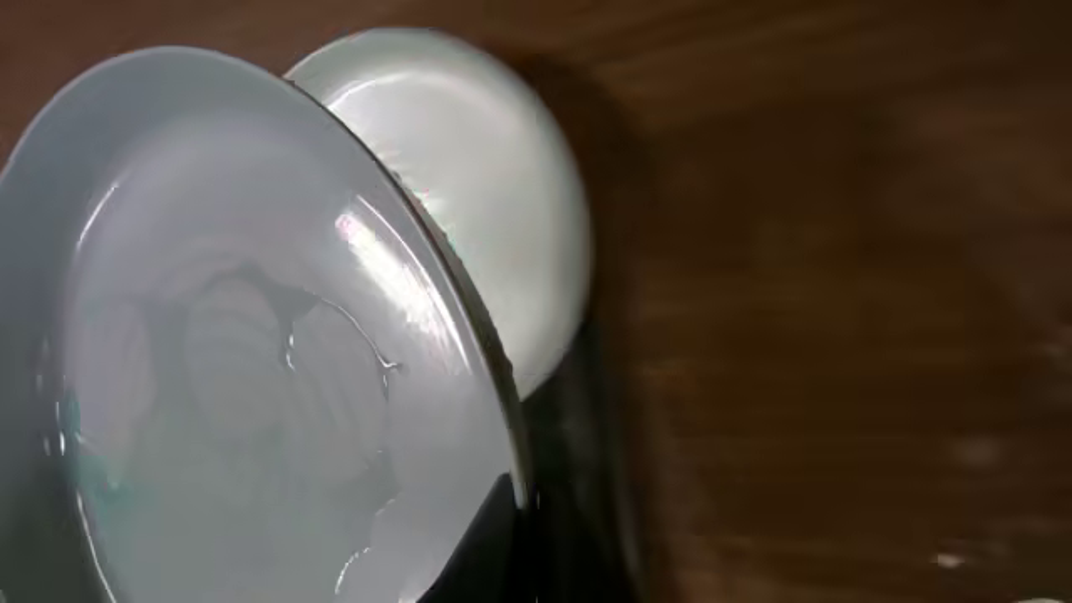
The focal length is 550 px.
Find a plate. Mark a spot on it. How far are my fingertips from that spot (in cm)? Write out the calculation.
Where the fingertips would meet: pixel (530, 499), depth ≈ 9.5 cm
Plate: pixel (444, 114), depth ≈ 24.6 cm
Ahead = object depth - fingertip depth = 24.6 - 9.5 = 15.1 cm
Right of the fingertips ≈ -3.9 cm
Down from the fingertips ≈ -11.8 cm
Total distance = √(ahead² + right² + down²) = √(15.1² + (-3.9)² + (-11.8)²) = 19.6 cm
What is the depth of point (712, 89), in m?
0.233
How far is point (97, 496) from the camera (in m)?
0.163
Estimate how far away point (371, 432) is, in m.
0.116
